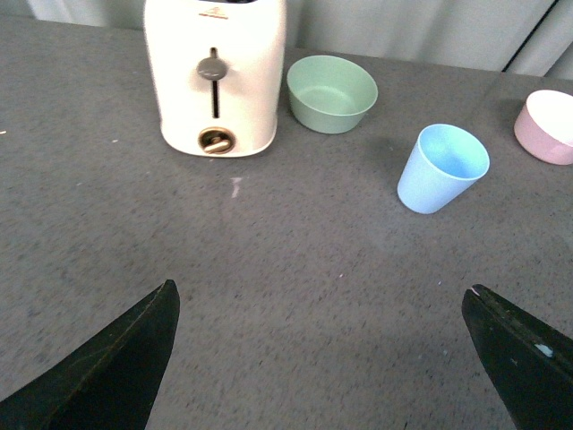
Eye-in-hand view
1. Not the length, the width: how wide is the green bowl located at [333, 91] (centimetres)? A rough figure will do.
Around 12 cm.
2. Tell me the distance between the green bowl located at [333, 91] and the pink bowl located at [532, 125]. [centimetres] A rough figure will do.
Around 28 cm.
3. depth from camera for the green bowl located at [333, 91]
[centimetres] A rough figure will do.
Around 51 cm.
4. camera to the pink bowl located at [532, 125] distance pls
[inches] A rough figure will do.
Around 19 in.
